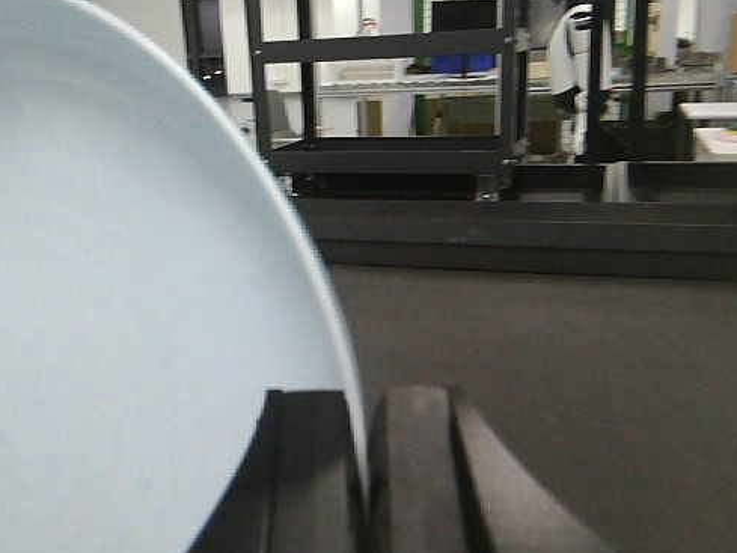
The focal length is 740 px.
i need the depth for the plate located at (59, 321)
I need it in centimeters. The depth is 16.2 cm.
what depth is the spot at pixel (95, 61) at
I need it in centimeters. I'd estimate 14.6 cm.
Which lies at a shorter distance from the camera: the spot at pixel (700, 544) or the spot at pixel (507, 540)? It's the spot at pixel (507, 540).
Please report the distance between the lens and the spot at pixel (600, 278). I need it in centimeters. Its depth is about 106.8 cm.
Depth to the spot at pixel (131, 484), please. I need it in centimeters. Looks like 15.9 cm.
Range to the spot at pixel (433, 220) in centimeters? It's about 113.3 cm away.
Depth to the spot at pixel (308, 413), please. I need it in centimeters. It's roughly 10.2 cm from the lens.
